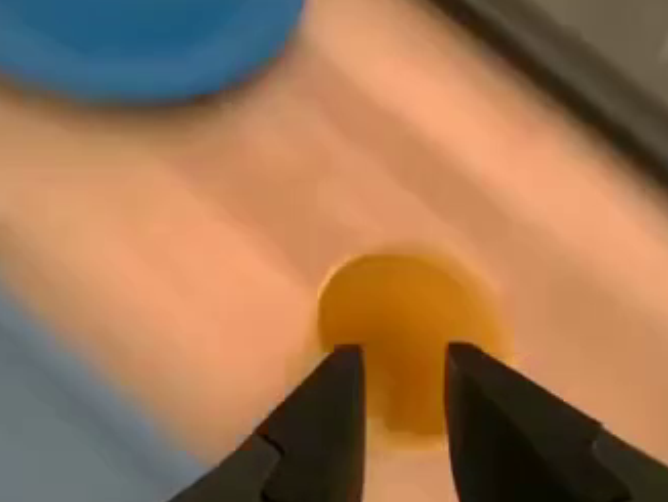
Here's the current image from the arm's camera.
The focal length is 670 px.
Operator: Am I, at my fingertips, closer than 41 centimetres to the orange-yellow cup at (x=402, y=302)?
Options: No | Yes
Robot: Yes
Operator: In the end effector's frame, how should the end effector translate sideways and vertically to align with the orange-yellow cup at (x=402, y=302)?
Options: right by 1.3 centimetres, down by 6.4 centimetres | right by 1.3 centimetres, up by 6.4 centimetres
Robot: right by 1.3 centimetres, down by 6.4 centimetres
